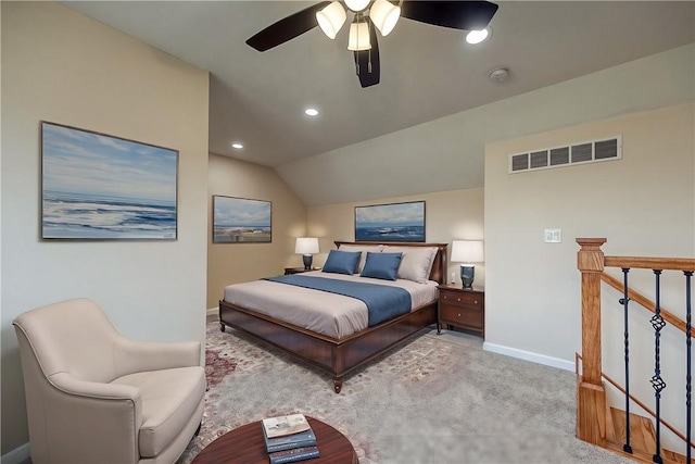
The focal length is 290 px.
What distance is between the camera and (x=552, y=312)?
2889mm

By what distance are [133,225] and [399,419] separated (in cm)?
238

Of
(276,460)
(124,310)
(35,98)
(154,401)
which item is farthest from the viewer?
(124,310)

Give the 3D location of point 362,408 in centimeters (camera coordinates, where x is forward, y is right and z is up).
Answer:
(218, 11, -132)

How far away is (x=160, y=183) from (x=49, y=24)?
109cm

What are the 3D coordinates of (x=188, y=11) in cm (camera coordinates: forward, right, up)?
(190, -104, 144)

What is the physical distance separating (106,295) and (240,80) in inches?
82.1

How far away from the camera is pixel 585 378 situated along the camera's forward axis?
1.79 metres

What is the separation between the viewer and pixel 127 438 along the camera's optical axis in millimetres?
1285

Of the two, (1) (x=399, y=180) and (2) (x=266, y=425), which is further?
(1) (x=399, y=180)

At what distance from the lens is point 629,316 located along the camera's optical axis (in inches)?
95.1

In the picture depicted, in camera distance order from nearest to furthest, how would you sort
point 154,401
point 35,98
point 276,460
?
point 276,460
point 154,401
point 35,98

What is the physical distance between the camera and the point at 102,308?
2016mm

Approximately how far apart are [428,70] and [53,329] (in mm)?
3115

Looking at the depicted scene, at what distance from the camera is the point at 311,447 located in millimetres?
1207

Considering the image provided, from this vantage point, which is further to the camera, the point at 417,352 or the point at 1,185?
the point at 417,352

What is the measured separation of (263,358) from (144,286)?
1.41 m

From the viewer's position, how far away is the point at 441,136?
3648mm

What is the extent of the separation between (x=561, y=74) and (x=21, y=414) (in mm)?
4534

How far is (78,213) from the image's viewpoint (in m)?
1.92

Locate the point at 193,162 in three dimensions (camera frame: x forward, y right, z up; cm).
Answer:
(251, -133, 60)

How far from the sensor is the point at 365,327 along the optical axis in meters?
2.79

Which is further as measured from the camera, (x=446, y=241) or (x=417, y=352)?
(x=446, y=241)
